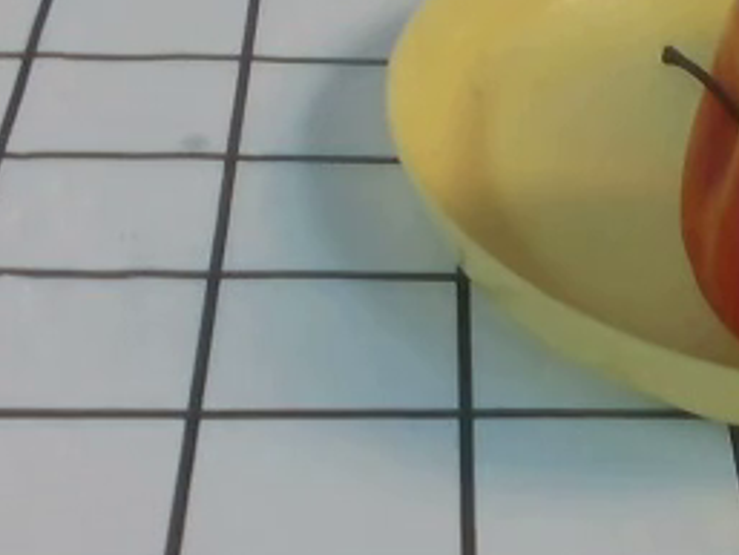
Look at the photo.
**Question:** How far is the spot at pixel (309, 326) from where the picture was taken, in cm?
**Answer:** About 32.5 cm

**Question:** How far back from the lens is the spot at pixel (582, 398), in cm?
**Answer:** About 30.6 cm

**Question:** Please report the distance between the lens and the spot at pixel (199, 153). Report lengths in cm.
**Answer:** About 37.0 cm

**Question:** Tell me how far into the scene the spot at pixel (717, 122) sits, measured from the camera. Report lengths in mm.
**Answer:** About 292 mm

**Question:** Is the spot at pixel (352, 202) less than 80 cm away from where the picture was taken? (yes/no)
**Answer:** Yes

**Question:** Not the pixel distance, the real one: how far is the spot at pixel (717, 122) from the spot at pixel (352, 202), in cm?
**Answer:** About 8.9 cm

